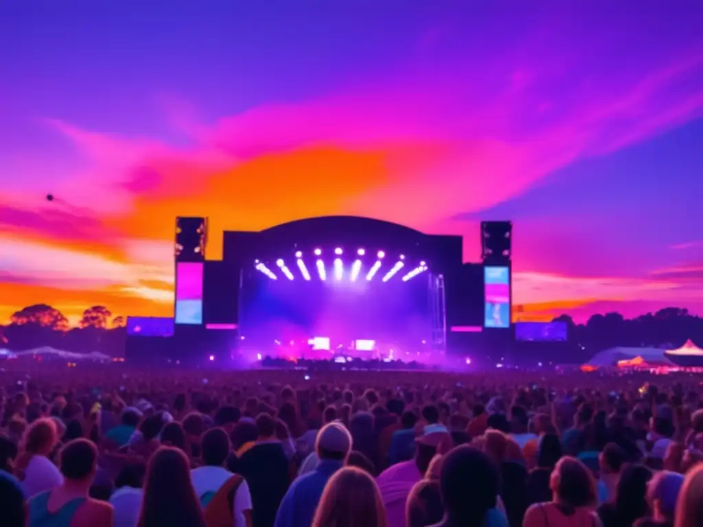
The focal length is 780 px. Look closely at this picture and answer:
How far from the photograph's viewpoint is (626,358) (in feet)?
196

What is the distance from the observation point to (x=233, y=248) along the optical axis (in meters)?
47.8

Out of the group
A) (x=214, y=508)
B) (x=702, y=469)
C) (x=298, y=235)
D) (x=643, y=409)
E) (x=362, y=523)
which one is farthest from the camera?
(x=298, y=235)

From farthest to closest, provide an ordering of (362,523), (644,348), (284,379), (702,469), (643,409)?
(644,348) > (284,379) > (643,409) > (362,523) > (702,469)

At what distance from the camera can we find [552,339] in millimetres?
50812

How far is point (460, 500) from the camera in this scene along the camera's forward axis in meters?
3.24

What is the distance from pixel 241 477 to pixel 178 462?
105 cm

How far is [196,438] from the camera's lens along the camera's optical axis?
23.0 ft

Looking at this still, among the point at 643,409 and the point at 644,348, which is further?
the point at 644,348

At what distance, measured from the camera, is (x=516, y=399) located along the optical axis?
38.1ft

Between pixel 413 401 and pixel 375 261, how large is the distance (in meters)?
35.1

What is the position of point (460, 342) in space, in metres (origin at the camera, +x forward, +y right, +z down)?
(49.16, 6.87, 4.96)

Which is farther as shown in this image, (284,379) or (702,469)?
(284,379)

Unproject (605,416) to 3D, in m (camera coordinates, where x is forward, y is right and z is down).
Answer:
(9.52, 3.11, 1.88)

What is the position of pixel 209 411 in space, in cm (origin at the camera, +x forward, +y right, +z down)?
(1022, -186, 194)

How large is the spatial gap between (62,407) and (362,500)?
7.75m

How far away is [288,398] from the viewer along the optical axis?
38.1 feet

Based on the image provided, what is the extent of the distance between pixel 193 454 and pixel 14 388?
1032 cm

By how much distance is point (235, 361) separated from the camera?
48.0 metres

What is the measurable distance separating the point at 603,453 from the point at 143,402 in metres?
7.27

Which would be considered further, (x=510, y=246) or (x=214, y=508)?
(x=510, y=246)

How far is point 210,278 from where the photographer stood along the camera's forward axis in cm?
4841

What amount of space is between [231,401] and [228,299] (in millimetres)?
36909
